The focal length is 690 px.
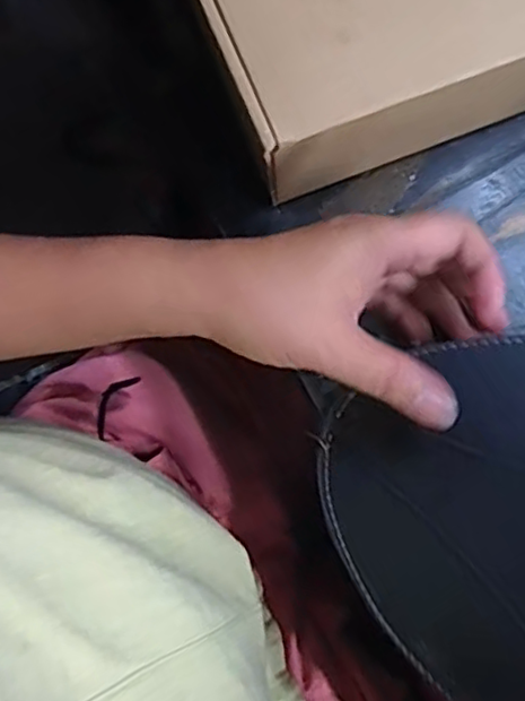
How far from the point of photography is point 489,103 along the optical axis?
0.34m

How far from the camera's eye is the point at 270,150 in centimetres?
29.9

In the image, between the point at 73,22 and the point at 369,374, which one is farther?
the point at 73,22

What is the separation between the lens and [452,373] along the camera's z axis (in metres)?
0.31

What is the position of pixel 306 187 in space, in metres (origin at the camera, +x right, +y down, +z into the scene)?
(0.024, -0.089, 0.361)

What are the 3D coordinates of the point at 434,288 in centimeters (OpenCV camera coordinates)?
(8.7, -3.3, 34.5)

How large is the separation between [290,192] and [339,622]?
0.27 m

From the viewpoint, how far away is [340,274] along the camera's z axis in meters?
0.28

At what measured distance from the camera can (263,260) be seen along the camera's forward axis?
0.28 metres

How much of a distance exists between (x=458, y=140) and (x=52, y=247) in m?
0.23

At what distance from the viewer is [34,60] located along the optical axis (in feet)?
4.30

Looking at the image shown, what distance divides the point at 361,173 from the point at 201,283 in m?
0.14

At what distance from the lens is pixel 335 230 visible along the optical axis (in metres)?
0.29

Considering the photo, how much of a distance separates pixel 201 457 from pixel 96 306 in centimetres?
19.1

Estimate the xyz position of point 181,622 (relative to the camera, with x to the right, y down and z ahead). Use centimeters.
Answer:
(-3.1, 10.3, 29.3)

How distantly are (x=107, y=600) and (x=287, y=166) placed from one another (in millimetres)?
196

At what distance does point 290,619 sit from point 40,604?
262 mm

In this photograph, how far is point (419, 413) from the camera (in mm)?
285

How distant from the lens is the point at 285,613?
0.47 m

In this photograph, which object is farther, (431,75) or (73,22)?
(73,22)
